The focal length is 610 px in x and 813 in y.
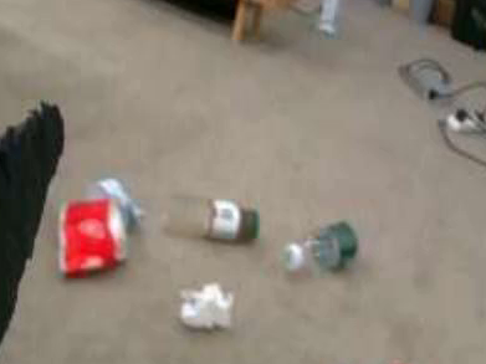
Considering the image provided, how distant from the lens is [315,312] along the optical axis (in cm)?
96.0

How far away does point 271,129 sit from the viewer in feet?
5.251

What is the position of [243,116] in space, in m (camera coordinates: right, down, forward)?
(0.002, -0.135, 1.636)

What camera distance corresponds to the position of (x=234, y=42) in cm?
231.3

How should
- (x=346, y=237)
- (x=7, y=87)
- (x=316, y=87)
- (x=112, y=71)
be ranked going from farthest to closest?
(x=316, y=87), (x=112, y=71), (x=7, y=87), (x=346, y=237)

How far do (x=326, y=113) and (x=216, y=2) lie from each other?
1.063 metres

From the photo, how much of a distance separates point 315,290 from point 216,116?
66.2 centimetres

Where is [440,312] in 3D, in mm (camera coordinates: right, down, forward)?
(347, 171, 1059)

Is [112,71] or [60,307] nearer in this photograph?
[60,307]

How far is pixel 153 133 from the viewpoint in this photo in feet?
4.526

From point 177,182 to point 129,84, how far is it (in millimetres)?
471

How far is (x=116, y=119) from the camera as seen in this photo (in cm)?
139.0

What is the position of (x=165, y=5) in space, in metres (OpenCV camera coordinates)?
(-0.323, -0.562, 2.534)

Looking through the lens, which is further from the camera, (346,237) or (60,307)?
(346,237)

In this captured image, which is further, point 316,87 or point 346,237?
point 316,87

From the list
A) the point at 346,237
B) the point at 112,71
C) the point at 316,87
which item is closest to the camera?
the point at 346,237

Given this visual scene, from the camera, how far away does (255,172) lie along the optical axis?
1344mm

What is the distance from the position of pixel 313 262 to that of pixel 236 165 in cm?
34.5

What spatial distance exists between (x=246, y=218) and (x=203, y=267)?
0.115 m

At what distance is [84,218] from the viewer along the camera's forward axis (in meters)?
0.941

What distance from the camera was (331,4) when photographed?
2949mm

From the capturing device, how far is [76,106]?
139.9 cm

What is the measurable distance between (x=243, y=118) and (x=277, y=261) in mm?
609
